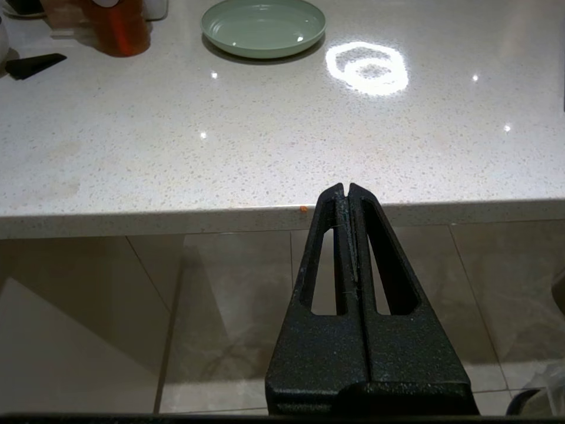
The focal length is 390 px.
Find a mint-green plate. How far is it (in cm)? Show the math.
Location: (256, 28)
Endpoints: (202, 29), (323, 29)
Size in pixels = 323 - 202 = 121 px
True size ~ 19.1 cm
Distance from the camera = focal length * true size / size in pixels = 390 * 19.1 / 121 = 61.6 cm
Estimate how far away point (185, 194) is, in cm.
40.2
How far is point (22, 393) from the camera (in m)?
0.497
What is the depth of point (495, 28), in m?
0.679
